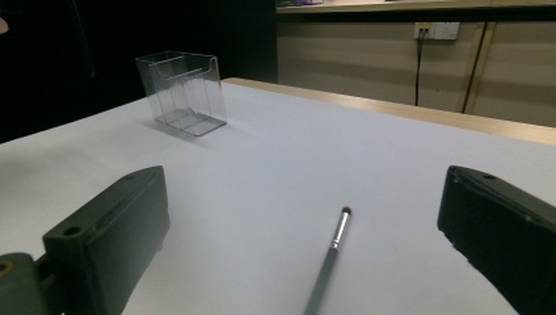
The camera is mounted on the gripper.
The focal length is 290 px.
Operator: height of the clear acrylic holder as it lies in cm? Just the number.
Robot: 9.8
